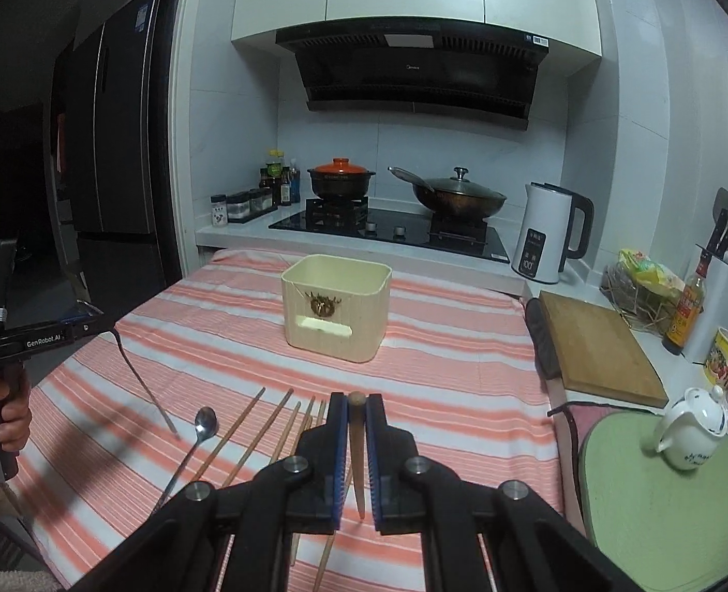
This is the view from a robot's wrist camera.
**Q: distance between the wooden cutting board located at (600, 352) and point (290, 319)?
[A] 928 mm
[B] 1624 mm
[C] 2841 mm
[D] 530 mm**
D

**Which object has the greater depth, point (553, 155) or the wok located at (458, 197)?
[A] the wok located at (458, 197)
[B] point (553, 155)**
B

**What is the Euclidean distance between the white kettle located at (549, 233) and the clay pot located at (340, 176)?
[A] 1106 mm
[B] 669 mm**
B

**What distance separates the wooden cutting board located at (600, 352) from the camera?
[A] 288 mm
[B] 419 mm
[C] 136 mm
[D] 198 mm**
B

